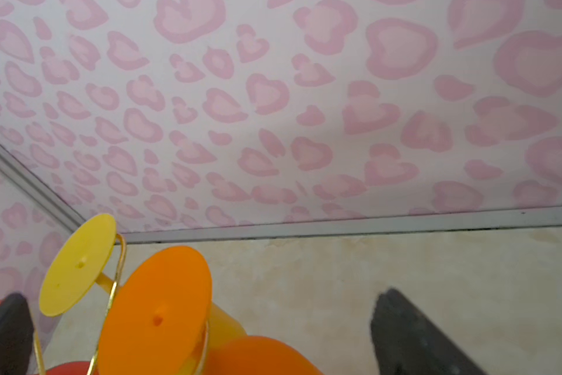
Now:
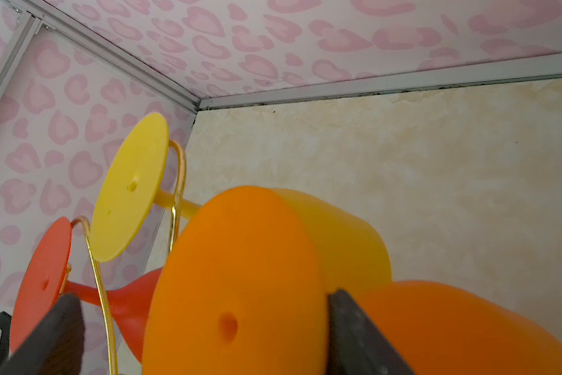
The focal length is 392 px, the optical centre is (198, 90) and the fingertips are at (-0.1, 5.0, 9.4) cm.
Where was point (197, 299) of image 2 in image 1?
[140, 306]
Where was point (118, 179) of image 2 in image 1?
[68, 260]
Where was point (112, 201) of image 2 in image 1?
[61, 276]
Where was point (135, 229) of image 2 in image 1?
[78, 297]
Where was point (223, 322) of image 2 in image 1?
[154, 319]
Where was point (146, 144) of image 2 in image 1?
[94, 235]
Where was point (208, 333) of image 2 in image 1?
[145, 323]
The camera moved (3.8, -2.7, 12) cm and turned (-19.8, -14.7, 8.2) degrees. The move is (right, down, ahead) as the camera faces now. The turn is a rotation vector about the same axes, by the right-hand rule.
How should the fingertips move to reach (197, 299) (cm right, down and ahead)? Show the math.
Same point in image 1: (140, 306)
Lens distortion: small
With the camera's turn undone = (140, 306) rotated by (19.8, 14.7, -8.2) degrees = (262, 151)
Disparity in y = 151 - 299 = -148 px
Pixels from centre = 151 - 90 = 61 px
Depth = (focal length · move down - pixels from centre · move ahead) / disparity = (392 · (-2.7) - 61 · 12) / (-148) = (-1058.4 - 732) / (-148) = -1790.4 / (-148) = 12.1 cm
Right of the camera ≈ 0.0 cm
Down from the camera ≈ 6.0 cm
From the fingertips = (right, down, depth) - fingertips = (0.0, 6.0, 12.1) - (-0.1, 5.0, 9.4) = (0.1, 1.0, 2.7) cm
Between the fingers? no
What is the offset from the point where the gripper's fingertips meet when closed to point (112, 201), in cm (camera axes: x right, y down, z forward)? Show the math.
Same point in image 1: (61, 276)
Lens distortion: small
With the camera's turn undone = (61, 276) rotated by (19.8, 14.7, -8.2) degrees = (190, 132)
Disparity in x = 190 - 112 = 78 px
Pixels from centre = 190 - 198 = -8 px
Depth = (focal length · move right - pixels from centre · move ahead) / disparity = (392 · 3.8 - (-8) · 12) / 78 = (1489.6 - (-96)) / 78 = 1585.6 / 78 = 20.3 cm
Right of the camera ≈ -4.4 cm
Down from the camera ≈ 5.4 cm
From the fingertips = (right, down, depth) - fingertips = (-4.4, 5.4, 20.3) - (-0.1, 5.0, 9.4) = (-4.3, 0.4, 10.9) cm
Between the fingers? no
